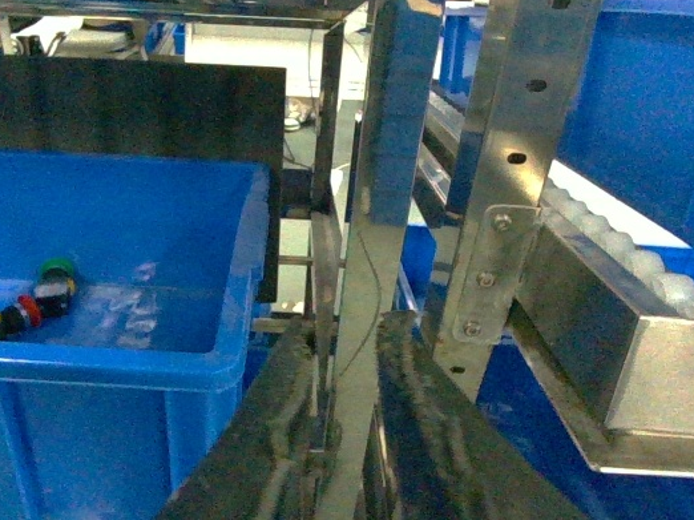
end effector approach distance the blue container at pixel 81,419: 12.7 centimeters
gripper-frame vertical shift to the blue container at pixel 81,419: down 18.6 centimeters
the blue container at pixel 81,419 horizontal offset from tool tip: left 13.2 centimeters
